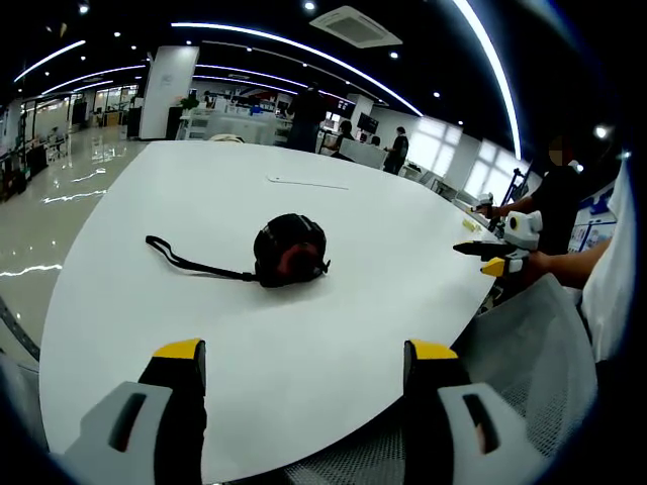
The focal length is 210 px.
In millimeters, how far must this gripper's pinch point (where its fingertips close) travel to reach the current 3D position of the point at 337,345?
113

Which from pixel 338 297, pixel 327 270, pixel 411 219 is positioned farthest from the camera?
pixel 411 219

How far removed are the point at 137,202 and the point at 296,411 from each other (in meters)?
0.438

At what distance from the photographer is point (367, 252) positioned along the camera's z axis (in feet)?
1.327

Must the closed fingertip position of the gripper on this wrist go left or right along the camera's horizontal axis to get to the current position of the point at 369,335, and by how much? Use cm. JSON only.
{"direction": "right", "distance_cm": 6.2}

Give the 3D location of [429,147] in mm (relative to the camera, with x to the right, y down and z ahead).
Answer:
(3384, -2933, 5190)

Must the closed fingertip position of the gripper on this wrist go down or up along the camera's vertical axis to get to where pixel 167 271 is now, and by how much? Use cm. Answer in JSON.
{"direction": "up", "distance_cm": 2.7}

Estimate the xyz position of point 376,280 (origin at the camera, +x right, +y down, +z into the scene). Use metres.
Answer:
(0.100, 0.056, 0.335)

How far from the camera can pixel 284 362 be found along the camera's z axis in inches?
7.14

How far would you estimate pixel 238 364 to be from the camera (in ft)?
0.539

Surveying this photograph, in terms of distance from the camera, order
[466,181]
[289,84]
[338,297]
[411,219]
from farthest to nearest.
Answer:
[289,84] > [466,181] > [411,219] > [338,297]

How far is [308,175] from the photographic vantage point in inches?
29.40

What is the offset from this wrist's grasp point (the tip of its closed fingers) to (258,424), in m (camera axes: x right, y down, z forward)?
(-0.049, 0.086, 0.007)

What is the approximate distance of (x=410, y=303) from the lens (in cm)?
30.8

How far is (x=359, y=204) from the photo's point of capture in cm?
63.6

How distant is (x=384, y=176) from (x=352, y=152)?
81.2cm

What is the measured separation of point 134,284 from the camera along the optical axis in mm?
183

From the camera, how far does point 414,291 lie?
33.9 cm

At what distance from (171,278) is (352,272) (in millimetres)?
262

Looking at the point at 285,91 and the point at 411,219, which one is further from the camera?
the point at 285,91

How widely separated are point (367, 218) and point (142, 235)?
510mm

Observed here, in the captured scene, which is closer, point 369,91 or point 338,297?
point 338,297

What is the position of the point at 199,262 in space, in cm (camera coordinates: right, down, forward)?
(-15.1, 2.1, 25.1)

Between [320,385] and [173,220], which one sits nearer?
[320,385]

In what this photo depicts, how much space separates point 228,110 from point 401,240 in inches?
212.21

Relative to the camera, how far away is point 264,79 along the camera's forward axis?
4758mm

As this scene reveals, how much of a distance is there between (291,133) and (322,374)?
326.8 centimetres
